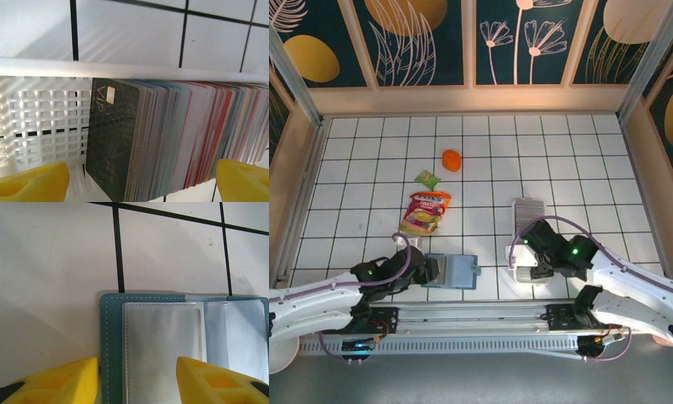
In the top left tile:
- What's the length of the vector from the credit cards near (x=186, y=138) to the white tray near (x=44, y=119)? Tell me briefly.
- About 10.4 cm apart.
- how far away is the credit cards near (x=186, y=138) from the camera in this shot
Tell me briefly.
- Somewhere near 12.3 cm.
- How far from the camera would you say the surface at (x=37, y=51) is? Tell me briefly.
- 11.8 cm.
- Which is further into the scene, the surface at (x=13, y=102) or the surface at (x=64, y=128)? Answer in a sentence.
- The surface at (x=64, y=128), it's more distant.
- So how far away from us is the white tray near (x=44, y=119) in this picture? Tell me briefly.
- Depth: 12.9 cm.
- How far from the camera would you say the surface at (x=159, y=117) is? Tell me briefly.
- Approximately 10.7 cm.
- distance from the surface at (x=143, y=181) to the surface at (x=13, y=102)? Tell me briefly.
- Roughly 10.2 cm.
